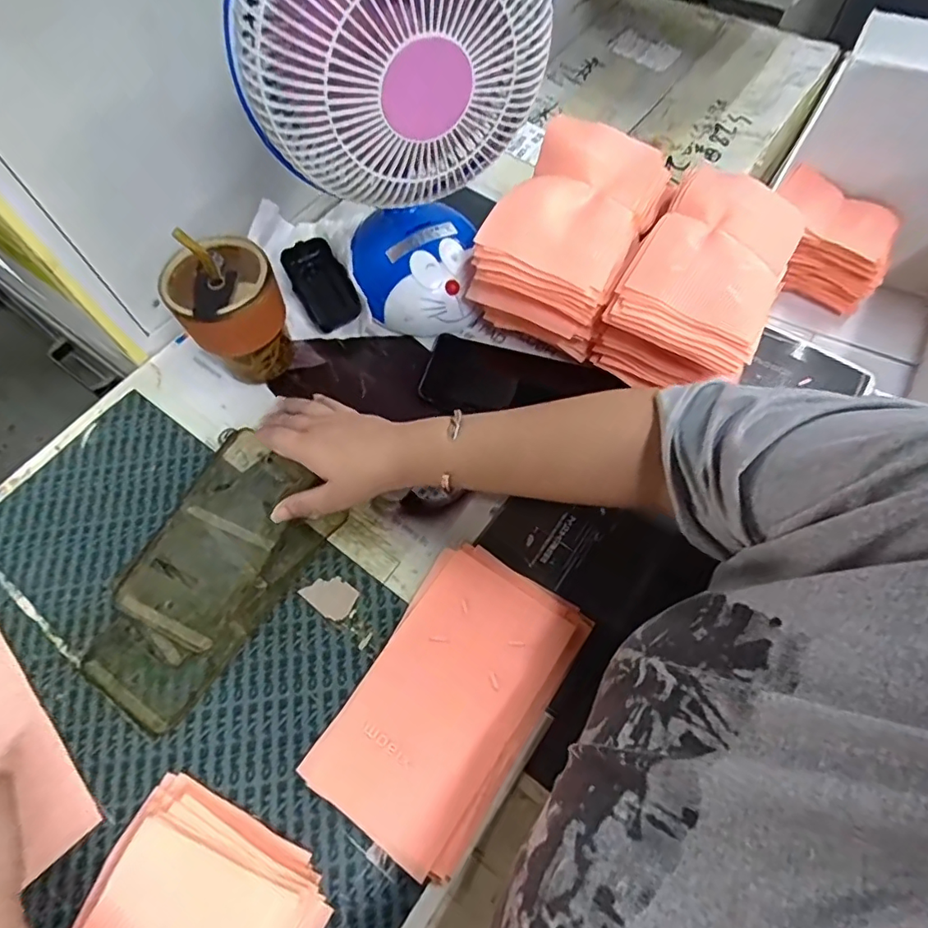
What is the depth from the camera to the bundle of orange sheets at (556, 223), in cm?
50.6
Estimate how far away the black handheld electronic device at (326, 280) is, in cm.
55.2
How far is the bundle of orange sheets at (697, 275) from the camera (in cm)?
48.1
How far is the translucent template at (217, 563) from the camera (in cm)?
44.5
